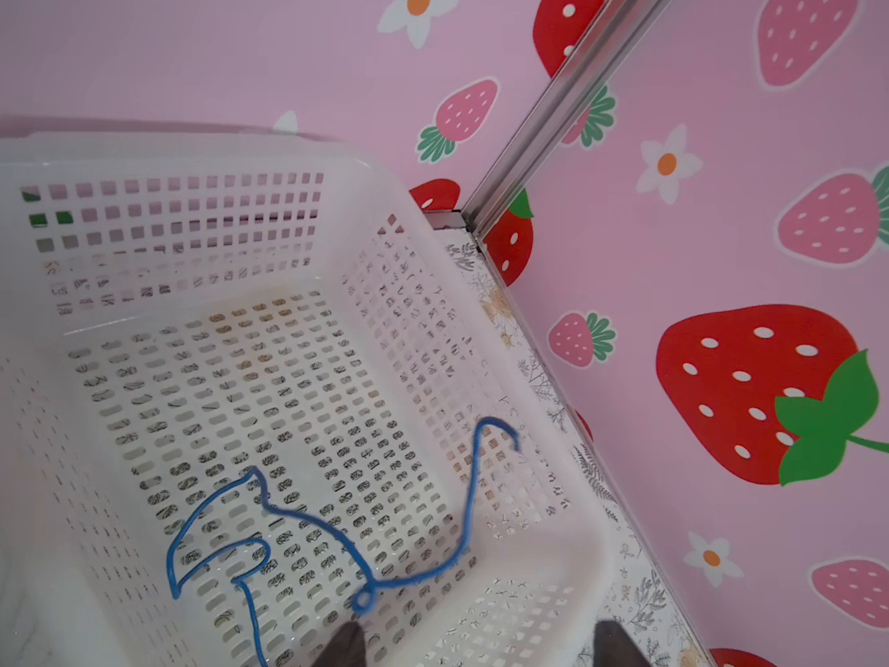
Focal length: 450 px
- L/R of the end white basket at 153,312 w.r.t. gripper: Left.
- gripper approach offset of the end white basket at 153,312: 9.0 inches.
